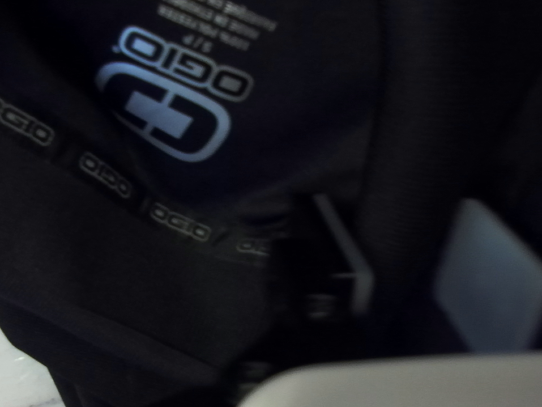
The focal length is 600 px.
With the spot at pixel (413, 105) set to zero depth, the spot at pixel (227, 254) sits at 3 centimeters.
From the viewpoint of this photo, the spot at pixel (379, 130) is 14 centimeters away.
The estimated depth of the shirt at pixel (16, 190) from the camera is 14 centimeters.
The camera sees the spot at pixel (105, 36) at a depth of 14 centimeters.
